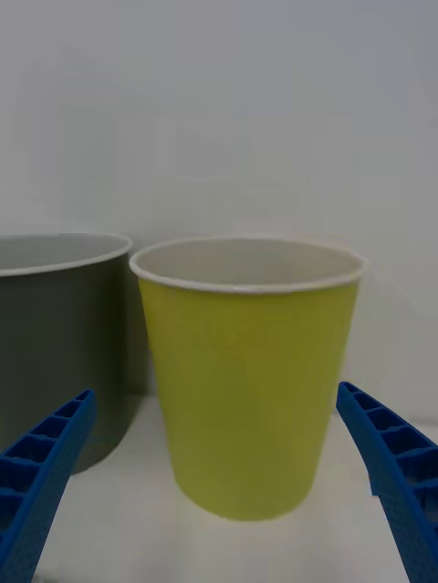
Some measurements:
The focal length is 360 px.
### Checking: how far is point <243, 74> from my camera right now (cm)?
35.1 cm

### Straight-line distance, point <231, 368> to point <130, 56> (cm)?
33.0 cm

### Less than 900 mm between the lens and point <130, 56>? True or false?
True

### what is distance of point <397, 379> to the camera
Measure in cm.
43.3 cm

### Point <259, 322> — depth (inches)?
9.4 in

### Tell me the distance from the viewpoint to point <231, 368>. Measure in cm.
25.9 cm

